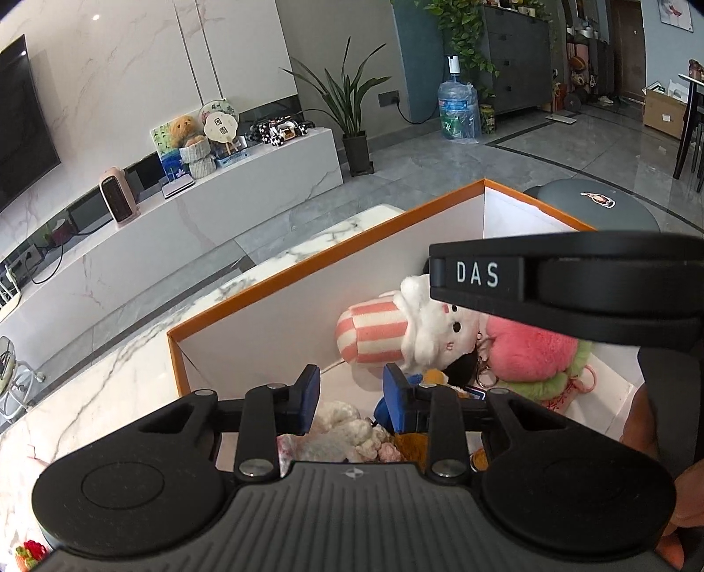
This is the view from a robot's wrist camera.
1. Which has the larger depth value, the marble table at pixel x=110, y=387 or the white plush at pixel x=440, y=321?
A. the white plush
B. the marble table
B
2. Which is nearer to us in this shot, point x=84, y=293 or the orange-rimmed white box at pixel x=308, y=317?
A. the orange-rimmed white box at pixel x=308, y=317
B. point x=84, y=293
A
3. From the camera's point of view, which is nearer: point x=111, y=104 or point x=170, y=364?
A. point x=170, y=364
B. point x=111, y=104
A
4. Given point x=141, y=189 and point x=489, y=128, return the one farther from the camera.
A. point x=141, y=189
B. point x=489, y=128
B
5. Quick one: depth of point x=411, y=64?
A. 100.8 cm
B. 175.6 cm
B
